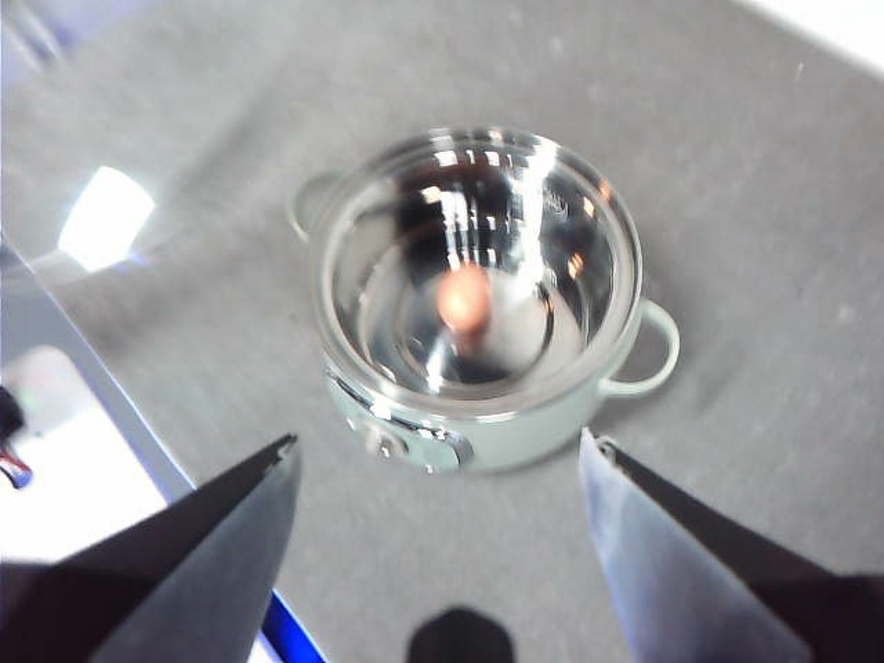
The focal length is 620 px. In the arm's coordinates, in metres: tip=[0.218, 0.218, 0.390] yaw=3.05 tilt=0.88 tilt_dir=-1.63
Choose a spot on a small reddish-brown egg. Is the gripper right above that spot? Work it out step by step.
Small reddish-brown egg: at (464, 301)
Spot straight below the gripper: (464, 609)
Offset right in the image ≈ 0.002 m
Offset up in the image ≈ 0.207 m
Image right, in the arm's axes = (cos(yaw), sin(yaw)) = (cos(3.05), sin(3.05)) = (-0.996, 0.091)
Image up, in the arm's axes = (-sin(yaw), cos(yaw)) = (-0.091, -0.996)
Move = offset right × image right + offset up × image up = 0.002 × (-0.996, 0.091) + 0.207 × (-0.091, -0.996) = (-0.021, -0.206) m
New position = tip + move = (0.218, 0.218) + (-0.021, -0.206) = (0.197, 0.012) m
Length of the move = √((-0.021)² + (-0.206)²) = 0.207 m
Lined up (within 0.02 m)? 0.207 ≥ 0.02, so no
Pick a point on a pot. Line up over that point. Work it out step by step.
Pot: at (485, 402)
Spot straight below the gripper: (464, 609)
Offset right in the image ≈ 0.015 m
Offset up in the image ≈ 0.107 m
Image right, in the arm's axes = (cos(yaw), sin(yaw)) = (cos(3.05), sin(3.05)) = (-0.996, 0.091)
Image up, in the arm's axes = (-sin(yaw), cos(yaw)) = (-0.091, -0.996)
Move = offset right × image right + offset up × image up = 0.015 × (-0.996, 0.091) + 0.107 × (-0.091, -0.996) = (-0.025, -0.105) m
New position = tip + move = (0.218, 0.218) + (-0.025, -0.105) = (0.193, 0.113) m
Length of the move = √((-0.025)² + (-0.105)²) = 0.108 m
Lined up before the move (within 0.02 m)? 0.108 ≥ 0.02, so no
